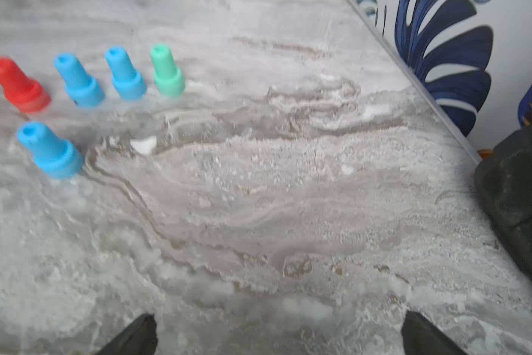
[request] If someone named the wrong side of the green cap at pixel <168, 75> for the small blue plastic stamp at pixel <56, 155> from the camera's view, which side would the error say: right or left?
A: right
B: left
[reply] A: right
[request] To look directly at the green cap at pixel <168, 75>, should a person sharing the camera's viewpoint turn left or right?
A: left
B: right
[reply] A: left
